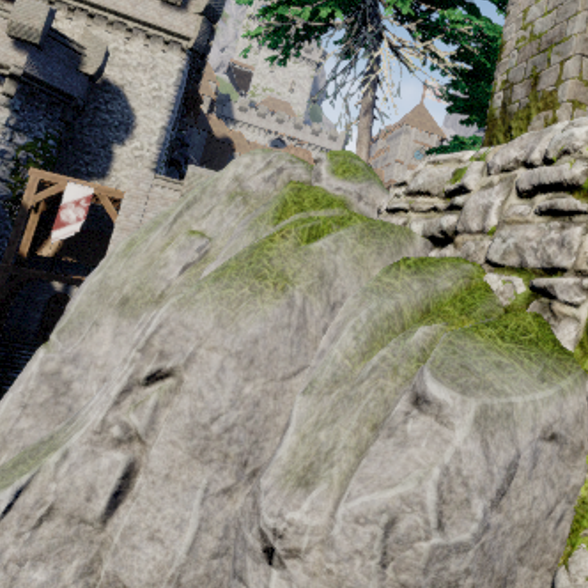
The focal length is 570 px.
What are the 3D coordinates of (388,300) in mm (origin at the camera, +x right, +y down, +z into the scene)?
(522, 25, 3039)

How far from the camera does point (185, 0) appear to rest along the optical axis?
33.0 metres

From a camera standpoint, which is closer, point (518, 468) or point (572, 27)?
point (518, 468)

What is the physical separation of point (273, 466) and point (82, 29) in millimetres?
35521

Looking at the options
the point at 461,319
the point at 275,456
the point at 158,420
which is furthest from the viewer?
the point at 158,420

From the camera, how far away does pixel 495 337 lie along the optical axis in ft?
8.82

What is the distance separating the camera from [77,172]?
32.7 meters

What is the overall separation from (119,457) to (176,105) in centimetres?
3362

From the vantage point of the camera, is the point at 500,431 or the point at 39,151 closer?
the point at 500,431

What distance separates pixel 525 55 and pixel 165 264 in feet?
16.2

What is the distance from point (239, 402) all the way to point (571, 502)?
1.69m

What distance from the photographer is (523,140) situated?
397 centimetres

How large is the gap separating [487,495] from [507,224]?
6.62ft

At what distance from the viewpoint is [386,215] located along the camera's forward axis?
505cm

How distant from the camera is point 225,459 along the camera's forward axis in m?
3.11

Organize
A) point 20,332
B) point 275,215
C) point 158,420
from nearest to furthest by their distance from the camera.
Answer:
point 158,420
point 275,215
point 20,332

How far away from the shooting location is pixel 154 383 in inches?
133

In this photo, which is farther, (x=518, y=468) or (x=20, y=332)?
(x=20, y=332)

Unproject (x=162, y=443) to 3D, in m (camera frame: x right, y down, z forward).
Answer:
(-0.63, 0.73, 3.18)

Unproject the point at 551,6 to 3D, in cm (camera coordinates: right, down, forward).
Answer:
(213, -239, 415)

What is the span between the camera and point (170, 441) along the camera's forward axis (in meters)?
3.16

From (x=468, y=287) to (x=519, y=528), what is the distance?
5.05 feet

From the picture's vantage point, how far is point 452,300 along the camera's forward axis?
10.8ft
